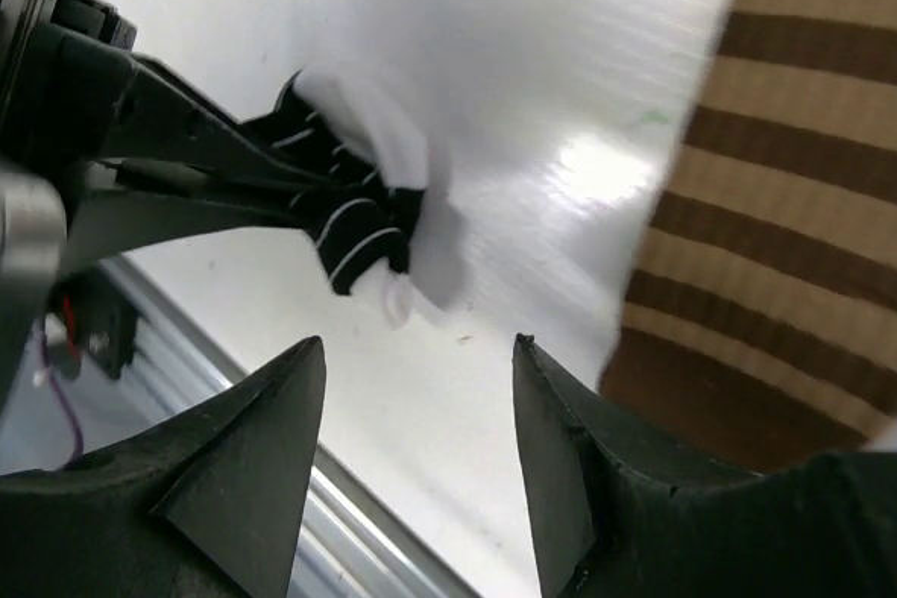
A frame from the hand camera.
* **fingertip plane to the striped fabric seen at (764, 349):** 1.0cm
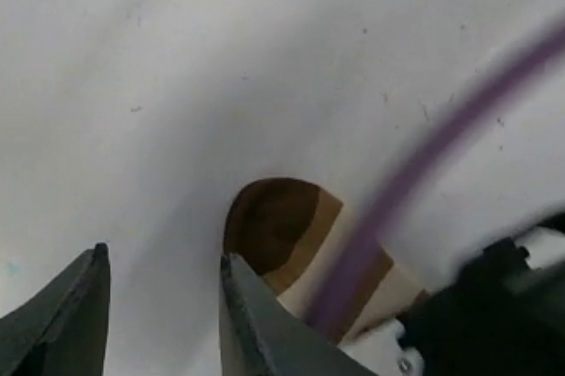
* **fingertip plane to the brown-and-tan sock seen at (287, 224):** 13.7cm
